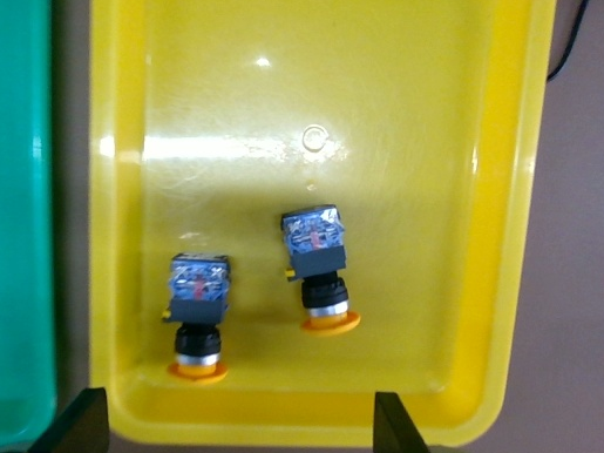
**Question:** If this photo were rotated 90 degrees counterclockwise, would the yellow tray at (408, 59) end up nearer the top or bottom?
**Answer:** top

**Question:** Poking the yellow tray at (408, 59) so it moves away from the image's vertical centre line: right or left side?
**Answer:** left

